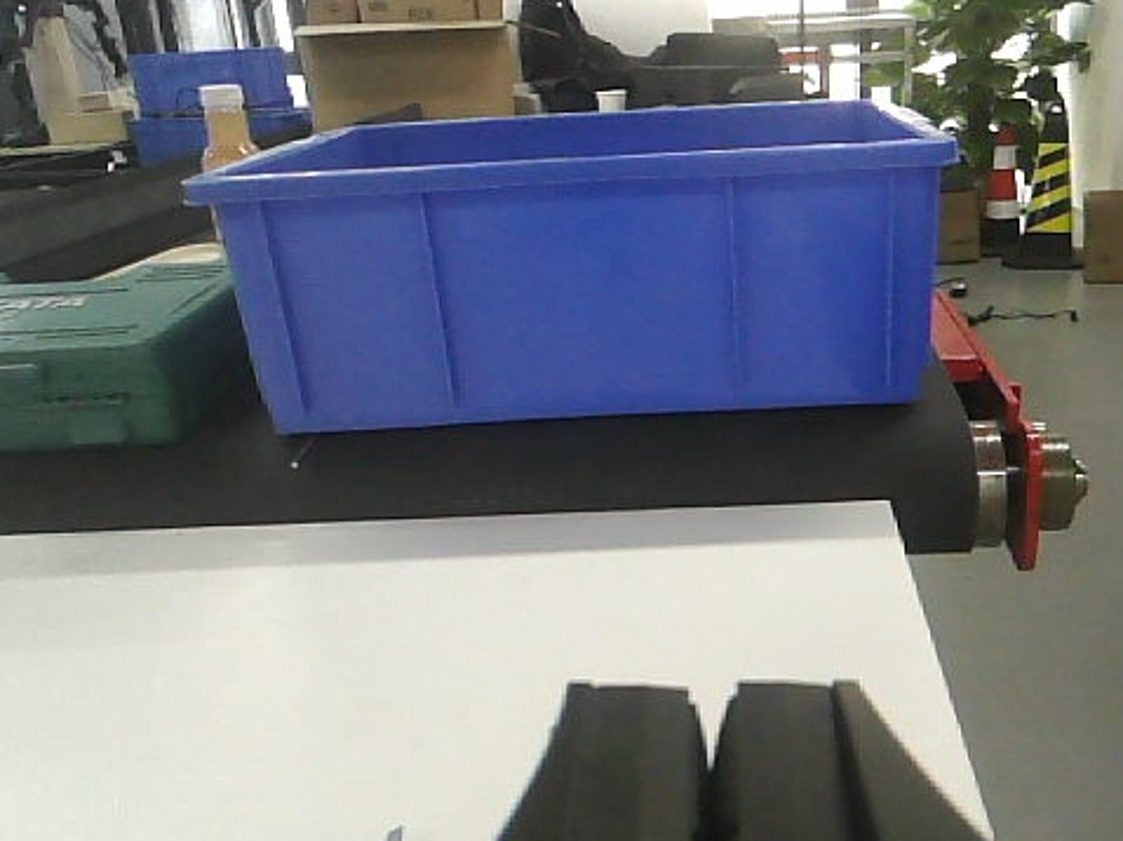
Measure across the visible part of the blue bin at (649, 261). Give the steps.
Real size ≈ 44.4 cm
Endpoints: (236, 283), (933, 247)
Apparent size = √((933 − 236)² + (283 − 247)²) = 698 px
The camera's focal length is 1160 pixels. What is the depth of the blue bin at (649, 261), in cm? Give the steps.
Distance from the camera = focal length × real size ÷ apparent size = 1160 × 44.4 ÷ 698 = 73.8 cm
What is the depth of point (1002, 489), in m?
0.74
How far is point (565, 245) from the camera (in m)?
0.73
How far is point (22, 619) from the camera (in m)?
0.65
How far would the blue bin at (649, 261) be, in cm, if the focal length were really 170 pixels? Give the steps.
Distance from the camera = focal length × real size ÷ apparent size = 170 × 44.4 ÷ 698 = 10.8 cm
